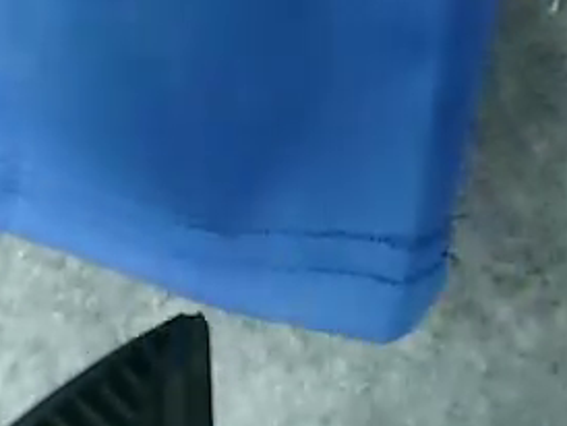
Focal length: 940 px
- Say the depth of point (427,364). Answer in a sentence.
- From the look of it, point (427,364) is 0.160m from the camera.
- Guess how far point (545,73) is from the lens. Answer in a sentence.
- Point (545,73) sits 0.143m from the camera.
- From this vantage point, how far off is point (503,228)? Answer in a sentence.
- From the look of it, point (503,228) is 0.152m from the camera.
- Tell me by how much point (512,383) is farther from the camera than point (340,307). Answer in a sentence.
- The front-to-back separation from point (340,307) back to point (512,383) is 0.022m.
- What's the depth to point (280,350)? Answer in a sentence.
- The z-distance from the camera to point (280,350) is 0.160m.
